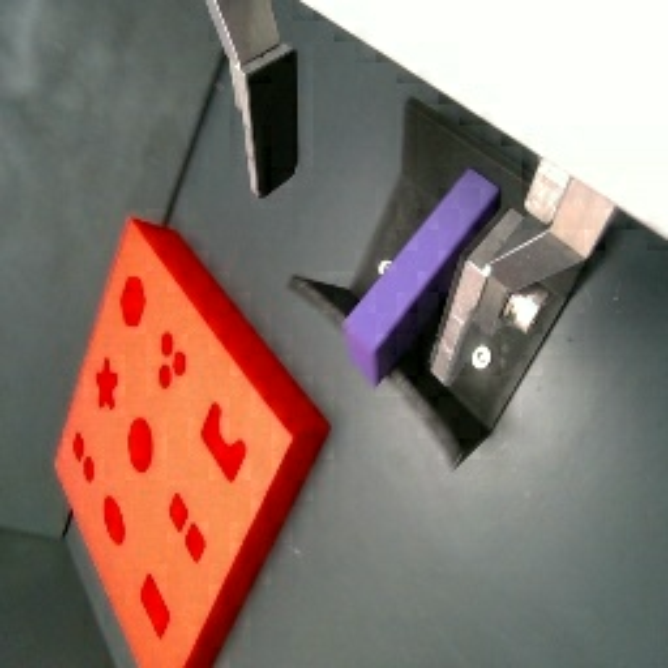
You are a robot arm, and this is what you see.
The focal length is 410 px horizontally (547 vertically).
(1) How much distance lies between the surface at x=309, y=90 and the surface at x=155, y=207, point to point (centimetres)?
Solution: 18.3
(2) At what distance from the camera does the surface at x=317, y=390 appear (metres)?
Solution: 0.318
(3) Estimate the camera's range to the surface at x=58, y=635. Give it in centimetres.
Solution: 44.9
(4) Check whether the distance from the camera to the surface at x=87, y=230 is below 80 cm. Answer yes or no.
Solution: yes
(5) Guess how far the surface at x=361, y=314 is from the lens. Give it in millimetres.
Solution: 202
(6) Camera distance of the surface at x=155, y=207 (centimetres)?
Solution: 40.5
